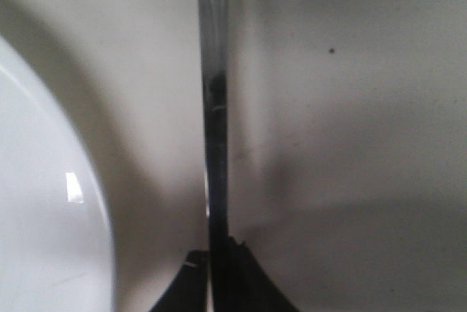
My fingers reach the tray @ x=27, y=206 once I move 66 millimetres left, 14 millimetres up and 22 millimetres forward.
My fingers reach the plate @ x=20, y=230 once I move 70 millimetres left, 5 millimetres up and 21 millimetres forward.
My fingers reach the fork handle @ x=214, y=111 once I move 3 millimetres left, 46 millimetres up and 22 millimetres forward.
